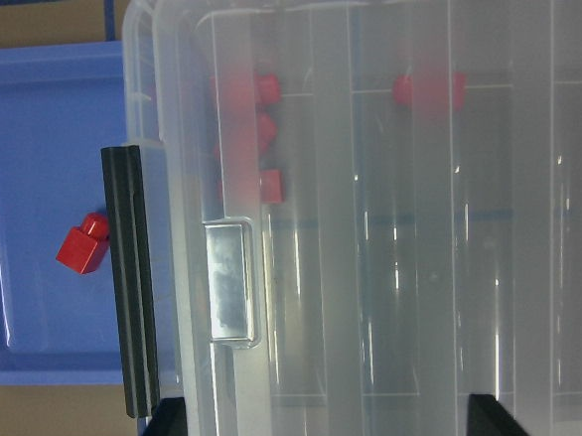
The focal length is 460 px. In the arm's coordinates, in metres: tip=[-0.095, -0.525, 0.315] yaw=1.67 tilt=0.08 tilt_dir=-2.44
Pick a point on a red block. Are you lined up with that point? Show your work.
Red block: pixel (82, 242)
Spot straight below the gripper: (316, 280)
Offset right in the image ≈ -0.228 m
Offset up in the image ≈ 0.044 m
Image right, in the arm's axes = (cos(yaw), sin(yaw)) = (cos(1.67), sin(1.67)) = (-0.099, 0.995)
Image up, in the arm's axes = (-sin(yaw), cos(yaw)) = (-0.995, -0.099)
Move = offset right × image right + offset up × image up = -0.228 × (-0.099, 0.995) + 0.044 × (-0.995, -0.099) = (-0.021, -0.231) m
New position = tip + move = (-0.095, -0.525) + (-0.021, -0.231) = (-0.116, -0.756) m
Length of the move = √((-0.021)² + (-0.231)²) = 0.232 m
Lined up (within 0.02 m)? 0.232 ≥ 0.02, so no
